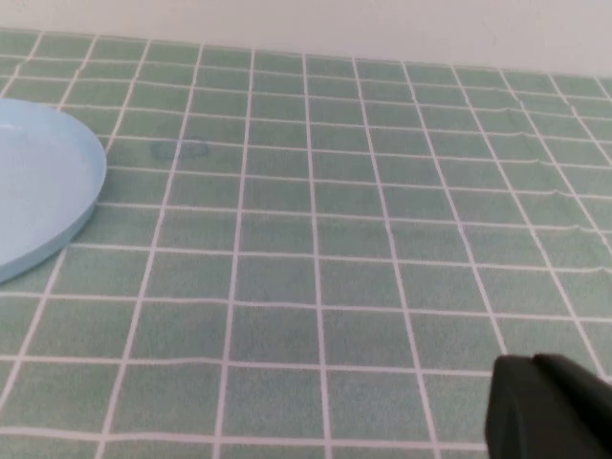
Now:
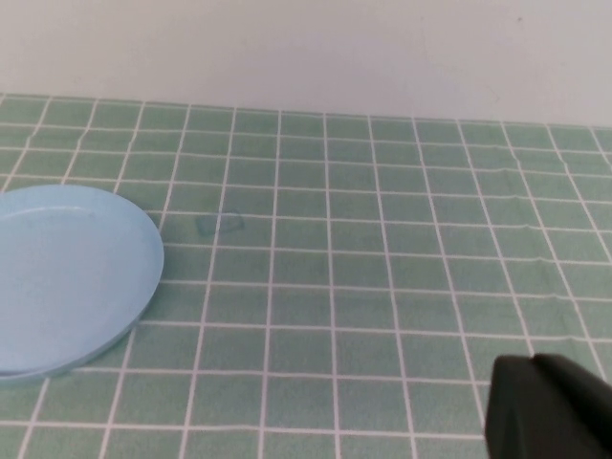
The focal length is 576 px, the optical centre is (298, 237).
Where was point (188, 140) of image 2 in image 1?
[146, 70]
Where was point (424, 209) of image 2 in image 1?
[419, 143]
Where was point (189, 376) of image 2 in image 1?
[133, 303]
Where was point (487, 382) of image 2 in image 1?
[507, 315]
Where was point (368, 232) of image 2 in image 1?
[356, 163]
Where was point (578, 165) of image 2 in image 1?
[586, 109]
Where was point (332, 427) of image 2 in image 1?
[316, 362]
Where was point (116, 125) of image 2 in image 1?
[62, 55]
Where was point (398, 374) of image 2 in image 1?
[398, 305]
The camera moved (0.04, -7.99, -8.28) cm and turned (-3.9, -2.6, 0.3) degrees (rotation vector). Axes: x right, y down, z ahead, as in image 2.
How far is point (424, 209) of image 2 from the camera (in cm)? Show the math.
In image 1: (419, 143)
Lens distortion: small
Corrected for the turn = (419, 143) rotated by (3.9, 2.6, -0.3) degrees = (448, 100)
Shift in y = 100 - 209 = -109 px
Pixels from centre = 100 - 237 = -137 px
Depth = (focal length · move down - pixels from centre · move ahead) / shift = (576 · (-7.99) - (-137) · (-8.28)) / (-109) = (-4602.24 - 1134.36) / (-109) = -5736.6 / (-109) = 52.6 cm
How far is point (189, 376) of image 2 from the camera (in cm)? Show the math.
In image 1: (133, 303)
Lens distortion: small
Corrected for the turn = (133, 303) rotated by (3.9, 2.6, -0.3) degrees = (162, 264)
Shift in y = 264 - 376 = -112 px
Pixels from centre = 264 - 237 = 27 px
Depth = (focal length · move down - pixels from centre · move ahead) / shift = (576 · (-7.99) - 27 · (-8.28)) / (-112) = (-4602.24 - (-223.56)) / (-112) = -4378.68 / (-112) = 39.1 cm
